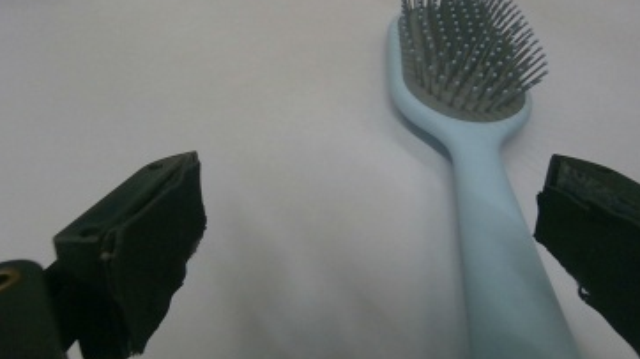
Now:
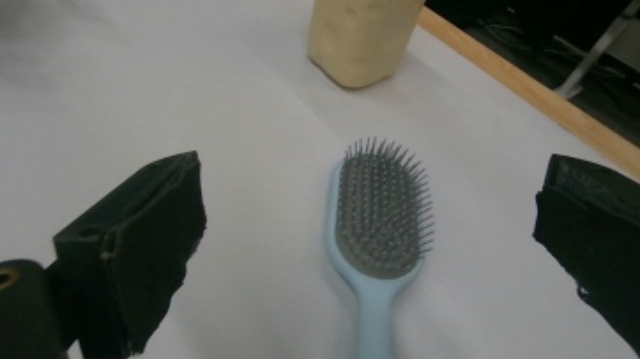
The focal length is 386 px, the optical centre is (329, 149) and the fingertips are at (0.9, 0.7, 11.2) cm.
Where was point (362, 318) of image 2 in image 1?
[461, 170]
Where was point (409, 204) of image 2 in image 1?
[499, 36]
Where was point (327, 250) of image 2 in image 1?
[395, 101]
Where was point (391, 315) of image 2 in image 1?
[503, 162]
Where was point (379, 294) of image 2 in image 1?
[480, 138]
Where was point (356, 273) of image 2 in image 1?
[442, 117]
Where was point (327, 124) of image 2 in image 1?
out of view
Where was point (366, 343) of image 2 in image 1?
[475, 195]
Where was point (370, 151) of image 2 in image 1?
out of view
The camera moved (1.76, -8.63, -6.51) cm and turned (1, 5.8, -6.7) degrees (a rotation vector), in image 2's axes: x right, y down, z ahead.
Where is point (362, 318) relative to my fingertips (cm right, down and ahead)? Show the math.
Same point in image 1: (461, 170)
Lens distortion: small
Without the rotation = (461, 170) rotated by (-1, -5.8, 6.7) degrees = (415, 189)
Shift in y = 189 - 318 = -129 px
Pixels from centre = 189 - 149 = 40 px
Depth = (focal length * move down - pixels from centre * move ahead) / shift = (386 * (-8.63) - 40 * (-6.51)) / (-129) = (-3331.18 - (-260.4)) / (-129) = -3070.78 / (-129) = 23.8 cm
Right of the camera = (x - centre x) * depth / focal length = (362 - 329) * 23.8 / 386 = 2.0 cm
Down from the camera = (y - centre y) * depth / focal length = (318 - 149) * 23.8 / 386 = 10.4 cm
From the fingertips = (right, down, depth) - fingertips = (2.0, 10.4, 23.8) - (0.9, 0.7, 11.2) = (1.1, 9.7, 12.6) cm
Between the fingers? no
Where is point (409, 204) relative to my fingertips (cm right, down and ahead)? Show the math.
Same point in image 1: (499, 36)
Lens distortion: small
Without the rotation = (499, 36) rotated by (-1, -5.8, 6.7) degrees = (465, 65)
Shift in y = 65 - 204 = -139 px
Pixels from centre = 65 - 149 = -84 px
Depth = (focal length * move down - pixels from centre * move ahead) / shift = (386 * (-8.63) - (-84) * (-6.51)) / (-139) = (-3331.18 - 546.84) / (-139) = -3878.02 / (-139) = 27.9 cm
Right of the camera = (x - centre x) * depth / focal length = (409 - 329) * 27.9 / 386 = 5.8 cm
Down from the camera = (y - centre y) * depth / focal length = (204 - 149) * 27.9 / 386 = 4.0 cm
From the fingertips = (right, down, depth) - fingertips = (5.8, 4.0, 27.9) - (0.9, 0.7, 11.2) = (4.9, 3.3, 16.7) cm
Between the fingers? no
